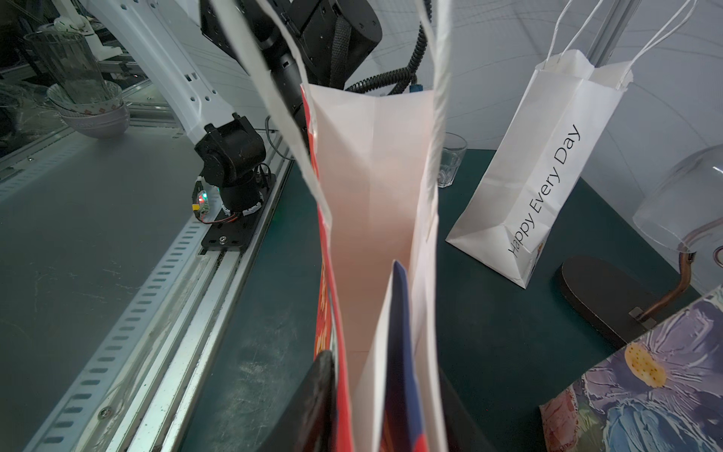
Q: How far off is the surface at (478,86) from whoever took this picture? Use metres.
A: About 0.643 m
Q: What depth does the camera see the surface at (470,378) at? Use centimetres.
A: About 30.8 cm
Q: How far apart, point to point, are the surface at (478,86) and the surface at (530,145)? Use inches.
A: About 15.7 in
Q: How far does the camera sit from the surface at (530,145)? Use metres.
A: About 0.323 m
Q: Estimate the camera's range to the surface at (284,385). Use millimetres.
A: About 286 mm
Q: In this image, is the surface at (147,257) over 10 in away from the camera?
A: Yes
